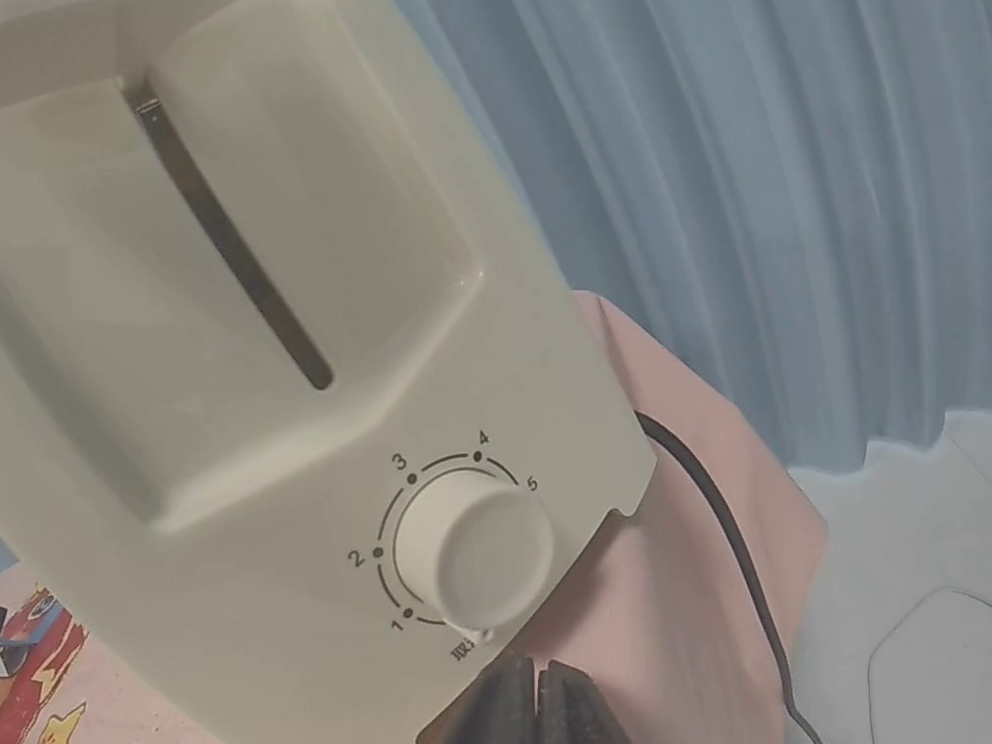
Query: Does the round dial measure less than 1.8 inches from side to side? True or false?
Result: True.
Query: depth from camera for the round dial
In inches, please. No need to be exact. Spell it out.
Result: Three inches.
